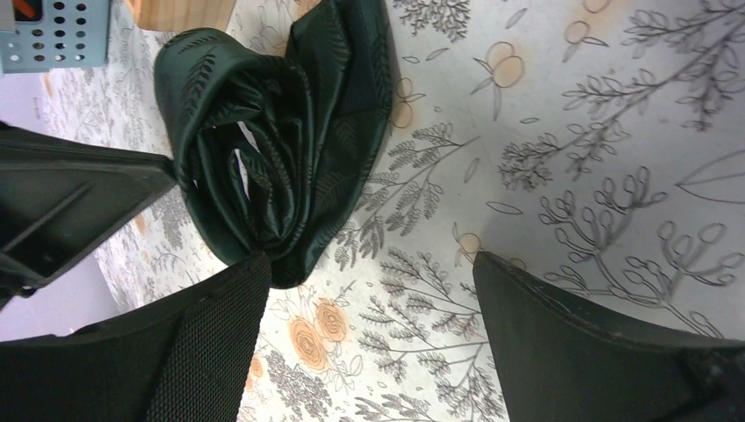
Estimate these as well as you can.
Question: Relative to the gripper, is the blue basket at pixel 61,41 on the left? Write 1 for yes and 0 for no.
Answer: 1

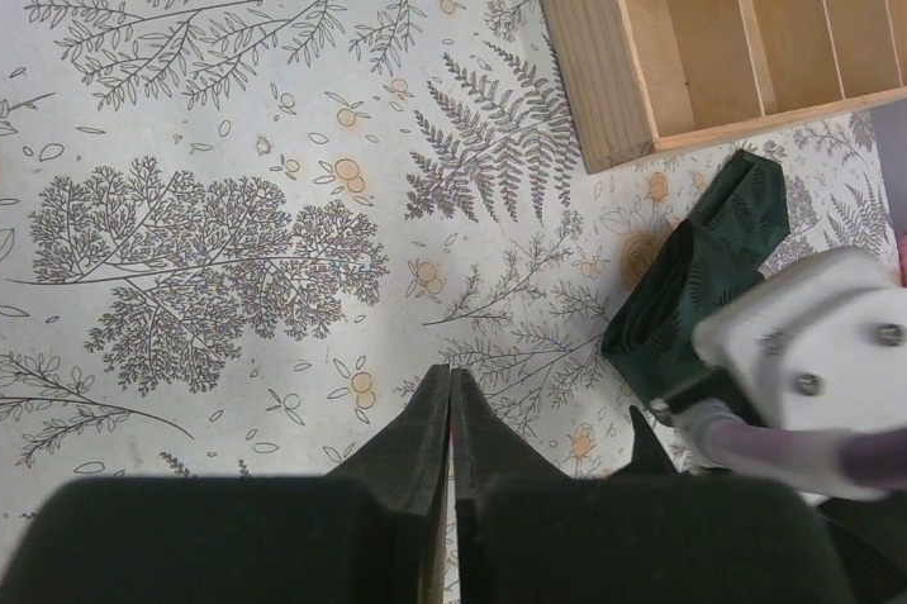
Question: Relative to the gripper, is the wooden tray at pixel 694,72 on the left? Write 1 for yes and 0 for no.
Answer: 0

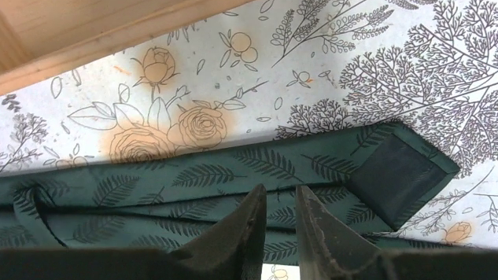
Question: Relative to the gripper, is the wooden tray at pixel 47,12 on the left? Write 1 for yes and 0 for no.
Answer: 1

